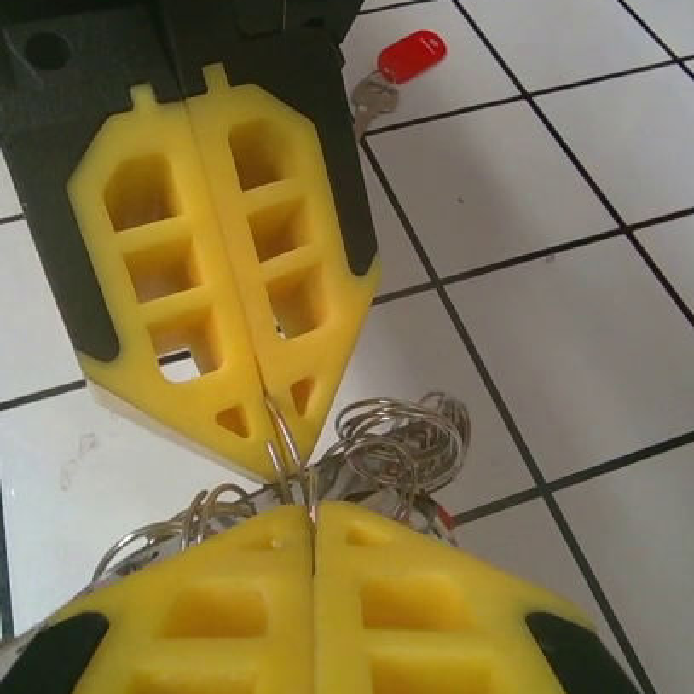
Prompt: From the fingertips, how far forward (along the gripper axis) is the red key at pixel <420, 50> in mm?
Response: 343 mm along the approach axis.

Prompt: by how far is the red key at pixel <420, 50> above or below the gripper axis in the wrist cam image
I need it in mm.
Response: It's 26 mm up.

